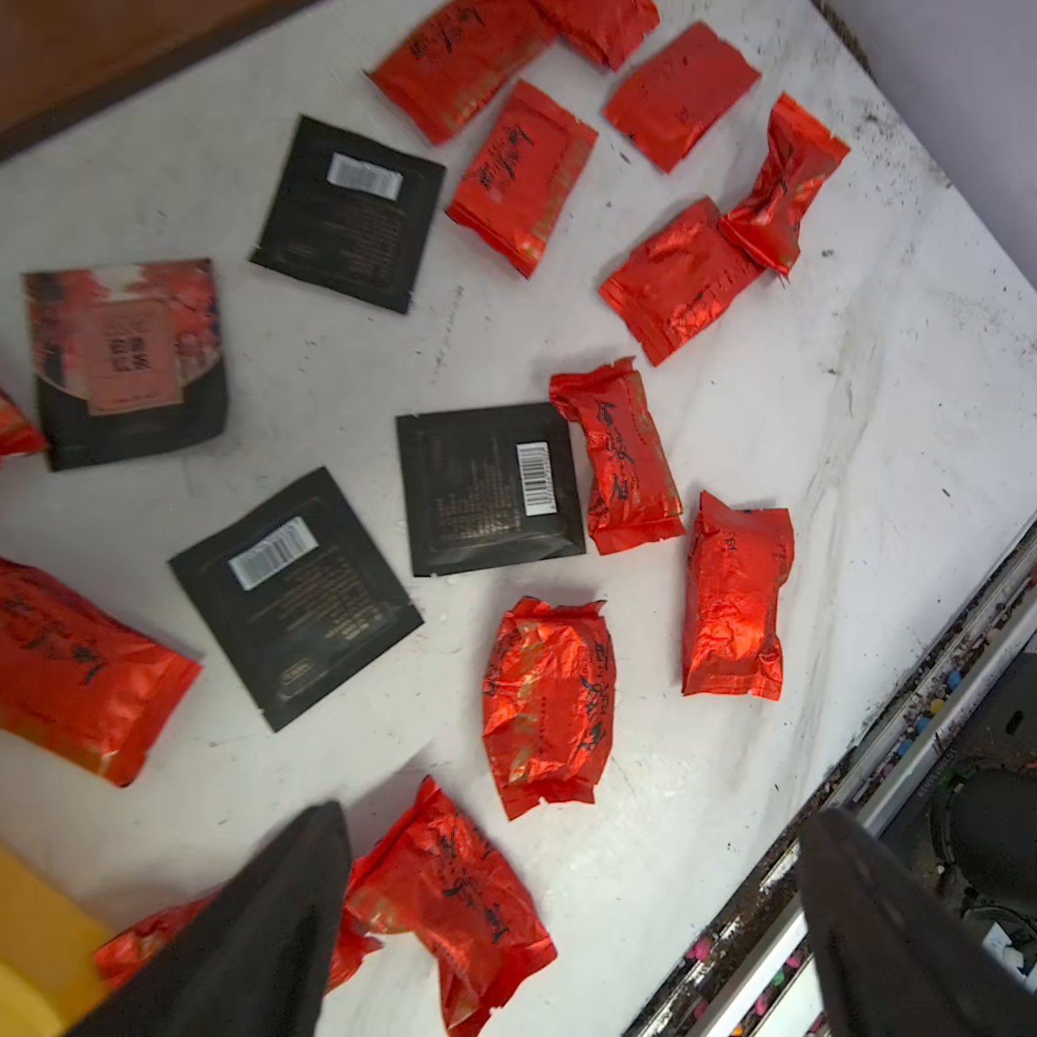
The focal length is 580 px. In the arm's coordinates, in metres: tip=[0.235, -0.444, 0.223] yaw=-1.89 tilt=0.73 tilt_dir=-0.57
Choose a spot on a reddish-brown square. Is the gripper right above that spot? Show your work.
Reddish-brown square: pixel (124, 359)
Going straight down, the gripper lands at: (497, 727)
Error right in the image: about -0.176 m
Error up in the image: about 0.157 m
Image right, in the arm's axes = (cos(yaw), sin(yaw)) = (cos(-1.89), sin(-1.89)) = (-0.314, -0.949)
Image up, in the arm's axes = (-sin(yaw), cos(yaw)) = (0.949, -0.314)
Move = error right * image right + error up * image up = -0.176 * (-0.314, -0.949) + 0.157 * (0.949, -0.314) = (0.204, 0.118) m
New position = tip + move = (0.235, -0.444) + (0.204, 0.118) = (0.439, -0.326) m
Length of the move = sqrt(0.204^2 + 0.118^2) = 0.236 m
Lined up (within 0.02 m)? 0.236 >= 0.02, so no
